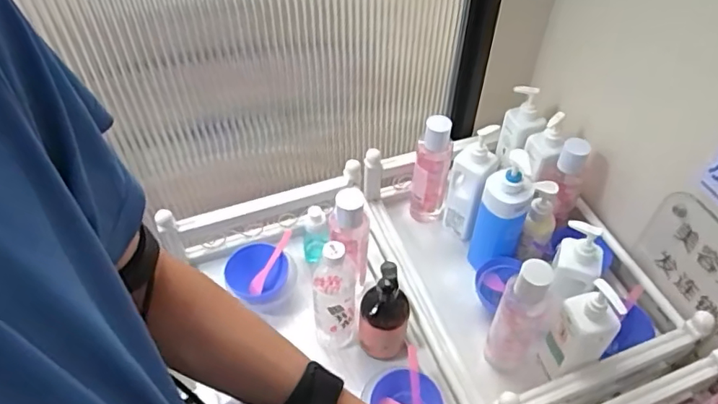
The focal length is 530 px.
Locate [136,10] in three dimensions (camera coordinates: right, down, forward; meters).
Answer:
(-0.730, -0.629, 1.774)

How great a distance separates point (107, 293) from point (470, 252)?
69.2 centimetres

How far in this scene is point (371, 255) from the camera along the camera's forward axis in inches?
37.56

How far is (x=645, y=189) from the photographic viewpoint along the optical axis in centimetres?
88.3

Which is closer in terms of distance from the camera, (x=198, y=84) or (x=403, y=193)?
(x=403, y=193)

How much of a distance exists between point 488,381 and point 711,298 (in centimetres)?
33.1

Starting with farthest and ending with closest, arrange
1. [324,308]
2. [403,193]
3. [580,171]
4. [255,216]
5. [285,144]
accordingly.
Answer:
[285,144] → [403,193] → [255,216] → [580,171] → [324,308]

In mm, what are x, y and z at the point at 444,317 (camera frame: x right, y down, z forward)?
(141, 189, 873)

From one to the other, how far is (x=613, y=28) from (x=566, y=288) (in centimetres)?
38.4

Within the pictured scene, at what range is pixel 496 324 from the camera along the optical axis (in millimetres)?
759

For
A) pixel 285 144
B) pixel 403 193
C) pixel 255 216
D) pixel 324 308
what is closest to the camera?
pixel 324 308

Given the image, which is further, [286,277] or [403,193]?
[403,193]

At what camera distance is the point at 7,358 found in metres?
0.223

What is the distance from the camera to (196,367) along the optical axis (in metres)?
0.443

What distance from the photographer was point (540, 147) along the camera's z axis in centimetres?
87.3

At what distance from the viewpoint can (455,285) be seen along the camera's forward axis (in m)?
0.910

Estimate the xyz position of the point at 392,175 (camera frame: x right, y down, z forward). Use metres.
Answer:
(0.061, -0.048, 0.978)

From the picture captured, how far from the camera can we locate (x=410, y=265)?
92.2cm

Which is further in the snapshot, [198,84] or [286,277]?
[198,84]

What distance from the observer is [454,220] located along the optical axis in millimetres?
960

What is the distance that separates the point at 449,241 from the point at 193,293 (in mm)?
618

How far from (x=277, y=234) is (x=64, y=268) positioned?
2.251 ft

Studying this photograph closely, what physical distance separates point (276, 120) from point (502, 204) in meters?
1.026
